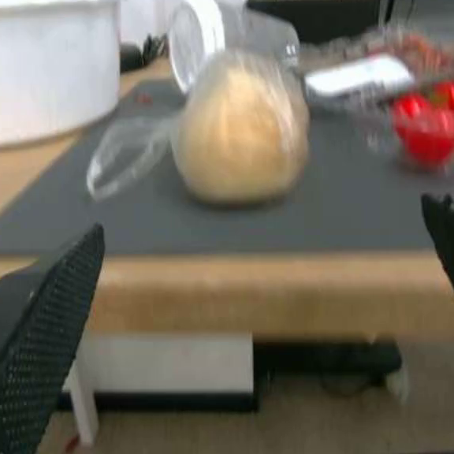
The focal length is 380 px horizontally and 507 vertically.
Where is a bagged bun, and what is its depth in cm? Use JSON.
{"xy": [240, 135], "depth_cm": 20.9}
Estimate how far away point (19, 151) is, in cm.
33.0
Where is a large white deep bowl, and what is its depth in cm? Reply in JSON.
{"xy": [12, 68], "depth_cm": 30.9}
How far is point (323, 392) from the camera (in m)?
1.12
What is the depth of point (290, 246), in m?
0.19
